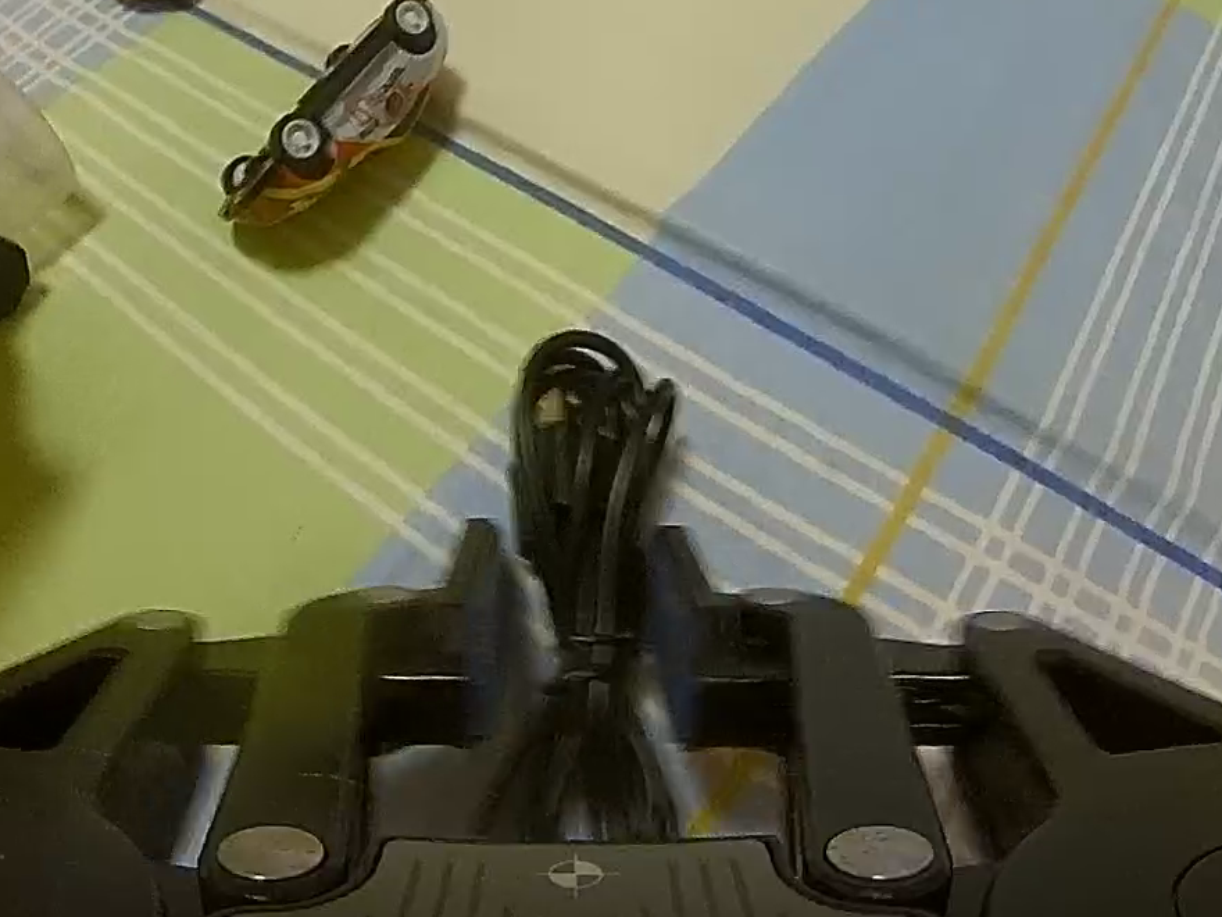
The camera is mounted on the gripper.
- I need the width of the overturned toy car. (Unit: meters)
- 0.019 metres
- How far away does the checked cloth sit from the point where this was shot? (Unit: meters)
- 0.251 metres
